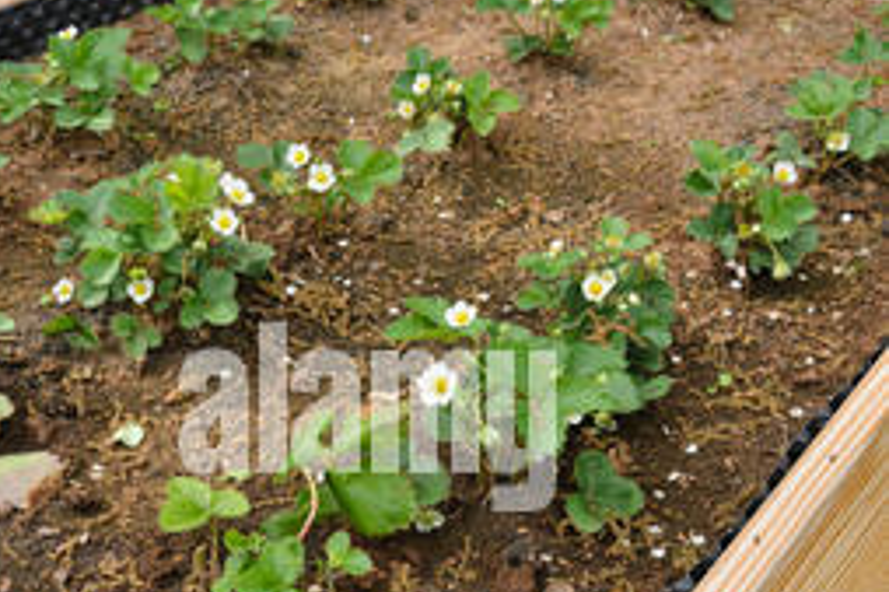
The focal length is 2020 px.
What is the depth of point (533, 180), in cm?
196.5
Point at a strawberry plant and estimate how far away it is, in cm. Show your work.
Location: (512, 352)
Opposite edges: (386, 334), (663, 394)
Span in the image = √((663 - 386)² + (394 - 334)²) = 283 px
Real span ≈ 21.0 cm
Depth = focal length · real span / span in the image = 2020 · 21.0 / 283 = 149.9 cm
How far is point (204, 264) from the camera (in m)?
1.694
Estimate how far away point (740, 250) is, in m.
1.810
